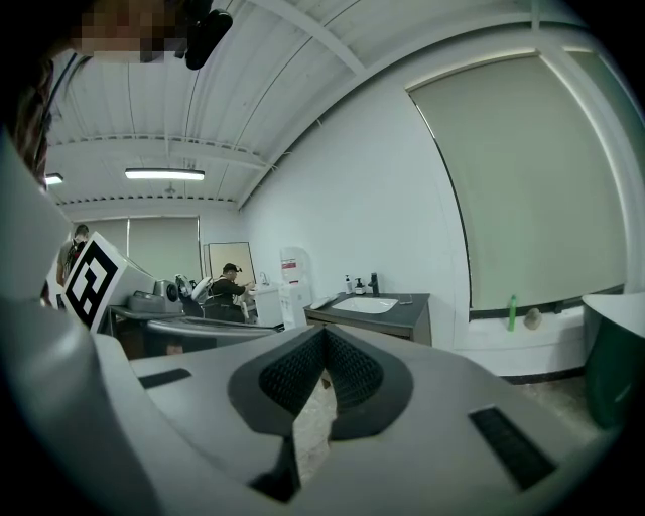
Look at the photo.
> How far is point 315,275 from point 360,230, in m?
Just about 0.769 metres.
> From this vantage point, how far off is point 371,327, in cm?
75.2 centimetres or so.
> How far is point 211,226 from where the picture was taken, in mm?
3185 millimetres or so.
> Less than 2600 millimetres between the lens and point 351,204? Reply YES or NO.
YES
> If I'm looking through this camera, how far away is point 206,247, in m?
It's about 3.026 metres away.
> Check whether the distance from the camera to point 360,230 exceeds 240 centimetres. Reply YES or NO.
NO
